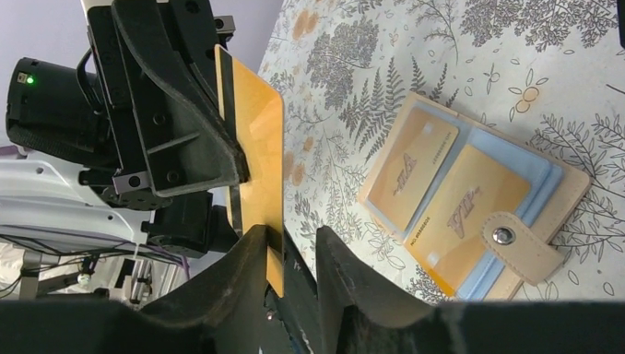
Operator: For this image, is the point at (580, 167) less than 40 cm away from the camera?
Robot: Yes.
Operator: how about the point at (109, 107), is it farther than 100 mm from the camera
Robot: Yes.
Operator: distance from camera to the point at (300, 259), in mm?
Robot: 437
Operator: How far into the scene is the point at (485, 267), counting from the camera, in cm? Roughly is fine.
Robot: 24
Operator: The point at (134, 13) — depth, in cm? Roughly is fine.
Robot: 19
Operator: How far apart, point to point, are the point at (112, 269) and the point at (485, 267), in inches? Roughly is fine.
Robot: 56
